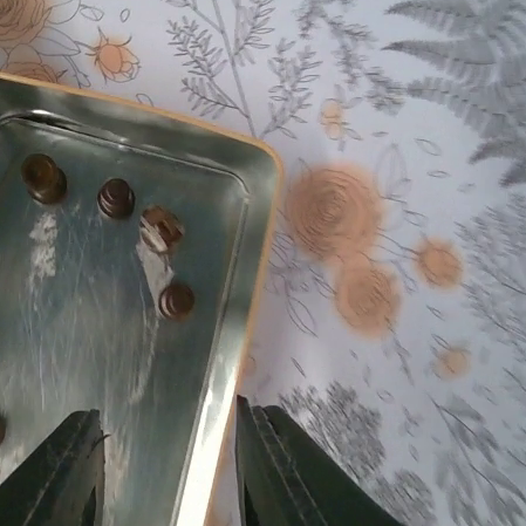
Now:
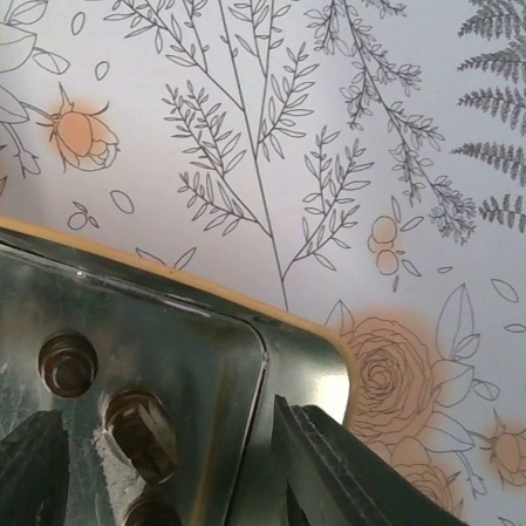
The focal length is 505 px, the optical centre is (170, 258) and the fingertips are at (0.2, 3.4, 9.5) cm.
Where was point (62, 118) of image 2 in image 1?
[101, 49]
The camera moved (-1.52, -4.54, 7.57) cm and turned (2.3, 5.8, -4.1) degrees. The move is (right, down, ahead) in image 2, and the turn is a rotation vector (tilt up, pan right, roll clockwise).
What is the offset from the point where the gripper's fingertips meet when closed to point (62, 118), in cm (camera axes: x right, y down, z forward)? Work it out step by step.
Match in image 1: (101, 49)
Lens distortion: small
Corrected for the turn = (101, 49) rotated by (-2.3, -5.8, 4.1) degrees = (64, 63)
Parallax in y = 63 − 118 = -55 px
Pixels from centre = 63 − 258 = -195 px
Depth = (focal length × move down − pixels from centre × move ahead) ÷ parallax = (505 × (-4.54) − (-195) × 7.57) ÷ (-55) = (-2292.7 − (-1476.15)) ÷ (-55) = -816.55 ÷ (-55) = 14.8 cm
Right of the camera = (x − centre x) × depth ÷ focal length = (62 − 170) × 14.8 ÷ 505 = -3.2 cm
Down from the camera = (y − centre y) × depth ÷ focal length = (118 − 258) × 14.8 ÷ 505 = -4.1 cm
Offset = (right, down, depth) − fingertips = (-3.2, -4.1, 14.8) − (0.2, 3.4, 9.5) = (-3.4, -7.5, 5.3) cm
Between the fingers? no
